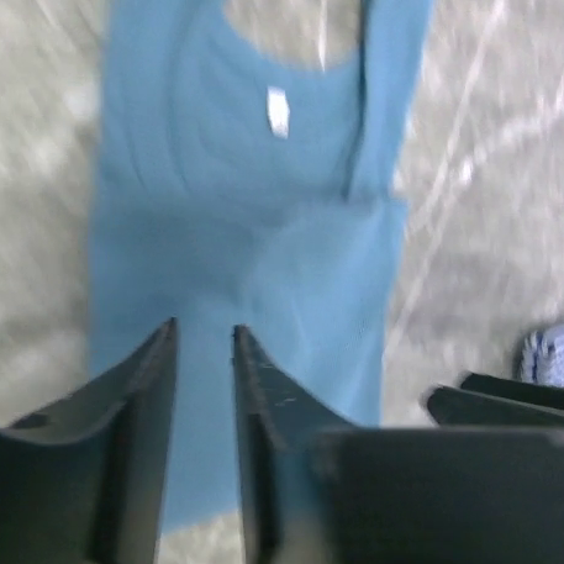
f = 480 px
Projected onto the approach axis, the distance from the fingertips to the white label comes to 153 millimetres.
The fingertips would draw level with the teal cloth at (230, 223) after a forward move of 103 millimetres.
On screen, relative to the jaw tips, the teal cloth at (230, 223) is higher.
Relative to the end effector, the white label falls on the right.
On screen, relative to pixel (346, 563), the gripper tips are higher.
